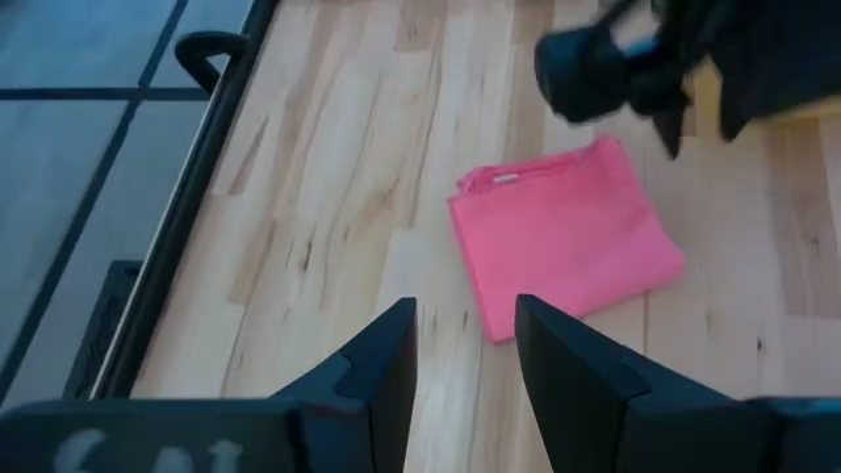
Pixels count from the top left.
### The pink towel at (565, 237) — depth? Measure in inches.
Around 13.9 inches.

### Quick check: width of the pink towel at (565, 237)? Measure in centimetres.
Around 15.7 centimetres.

